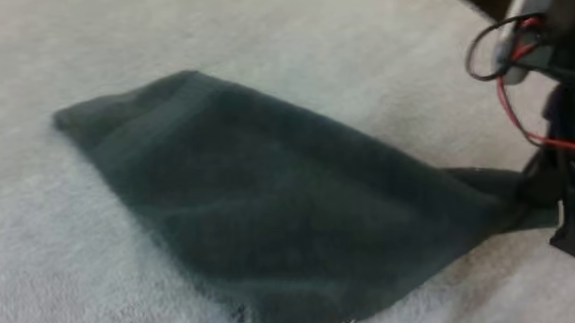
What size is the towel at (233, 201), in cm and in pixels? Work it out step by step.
Physical size: about 27.1 cm
Endpoints: (53, 118), (416, 286)
Apparent size = sqrt((416 - 53)^2 + (286 - 118)^2) = 400 px
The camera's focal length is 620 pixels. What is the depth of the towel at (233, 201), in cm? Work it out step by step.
Distance = focal length * physical size / apparent size = 620 * 27.1 / 400 = 42.0 cm
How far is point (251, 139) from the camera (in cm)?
44.9
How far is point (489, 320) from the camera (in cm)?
42.4
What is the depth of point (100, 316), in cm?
36.9
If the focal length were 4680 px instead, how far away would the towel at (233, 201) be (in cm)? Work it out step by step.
Distance = focal length * physical size / apparent size = 4680 * 27.1 / 400 = 317.1 cm
